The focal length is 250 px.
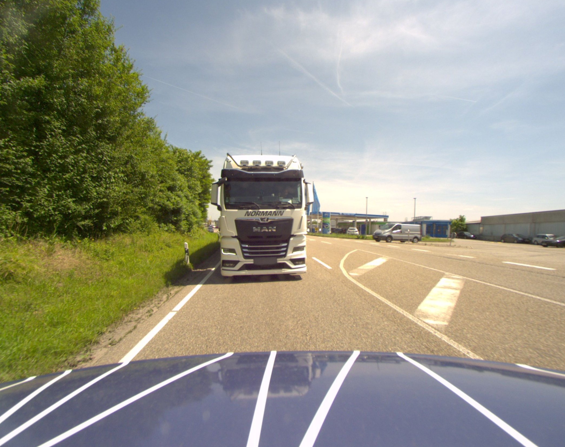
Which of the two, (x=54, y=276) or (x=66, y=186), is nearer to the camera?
(x=54, y=276)

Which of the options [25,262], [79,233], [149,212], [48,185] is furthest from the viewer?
[149,212]

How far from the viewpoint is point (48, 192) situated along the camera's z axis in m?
7.05

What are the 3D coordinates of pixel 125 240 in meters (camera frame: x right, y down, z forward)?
(-6.97, 0.76, 10.62)

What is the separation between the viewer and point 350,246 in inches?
678

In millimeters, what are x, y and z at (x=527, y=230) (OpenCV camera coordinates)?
(37212, 1148, 38739)

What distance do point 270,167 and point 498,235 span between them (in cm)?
5434

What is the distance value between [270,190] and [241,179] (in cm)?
132

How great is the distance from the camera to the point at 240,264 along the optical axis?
6.49m

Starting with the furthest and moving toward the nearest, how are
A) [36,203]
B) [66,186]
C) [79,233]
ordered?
[79,233] > [66,186] > [36,203]

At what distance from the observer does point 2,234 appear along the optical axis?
20.2 feet

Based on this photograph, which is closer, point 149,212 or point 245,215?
point 245,215

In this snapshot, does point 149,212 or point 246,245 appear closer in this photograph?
point 246,245

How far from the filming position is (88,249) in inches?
313

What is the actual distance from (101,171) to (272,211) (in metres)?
6.34

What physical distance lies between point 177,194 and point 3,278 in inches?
611

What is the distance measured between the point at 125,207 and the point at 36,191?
407 cm

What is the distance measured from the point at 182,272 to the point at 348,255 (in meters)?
7.81

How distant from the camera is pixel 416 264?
9.53m

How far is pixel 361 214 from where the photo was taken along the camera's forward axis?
214 feet

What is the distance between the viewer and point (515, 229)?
4112cm

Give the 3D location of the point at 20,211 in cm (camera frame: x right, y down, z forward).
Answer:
(-741, -34, 668)

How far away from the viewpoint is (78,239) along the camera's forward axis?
27.5 feet
